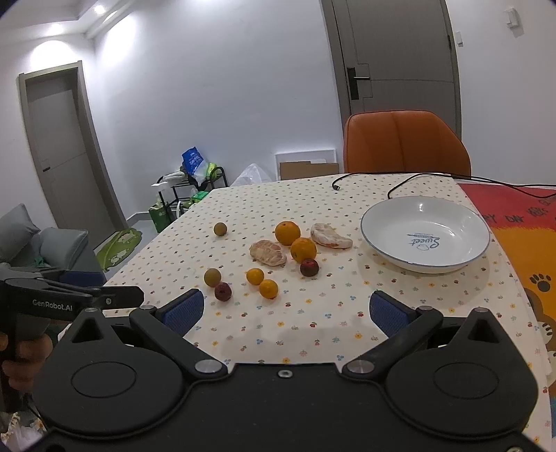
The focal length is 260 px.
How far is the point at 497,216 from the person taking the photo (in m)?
0.390

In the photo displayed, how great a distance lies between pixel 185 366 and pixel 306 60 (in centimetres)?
189.0

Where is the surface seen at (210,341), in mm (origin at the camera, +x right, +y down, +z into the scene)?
(-88, 131, 278)

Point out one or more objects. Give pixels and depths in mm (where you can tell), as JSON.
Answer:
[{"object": "white bowl", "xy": [382, 236], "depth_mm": 388}, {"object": "red mat", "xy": [521, 208]}]

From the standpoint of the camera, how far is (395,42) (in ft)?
4.180

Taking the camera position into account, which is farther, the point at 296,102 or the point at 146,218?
the point at 146,218

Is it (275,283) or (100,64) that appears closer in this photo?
(275,283)

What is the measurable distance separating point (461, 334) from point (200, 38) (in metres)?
2.252

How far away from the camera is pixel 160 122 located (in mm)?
2012

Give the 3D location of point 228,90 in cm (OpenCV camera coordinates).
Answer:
(-43.0, -105.8, 174.4)

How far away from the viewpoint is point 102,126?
2.108m

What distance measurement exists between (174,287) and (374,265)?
1.005 ft

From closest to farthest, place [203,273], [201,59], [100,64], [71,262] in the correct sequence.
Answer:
1. [203,273]
2. [71,262]
3. [201,59]
4. [100,64]

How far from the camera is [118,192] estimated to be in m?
2.442

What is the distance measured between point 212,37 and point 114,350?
217.6cm

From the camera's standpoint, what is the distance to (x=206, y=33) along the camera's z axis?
4.989 ft

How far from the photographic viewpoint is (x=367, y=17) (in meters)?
1.233

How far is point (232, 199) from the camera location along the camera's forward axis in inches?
26.59
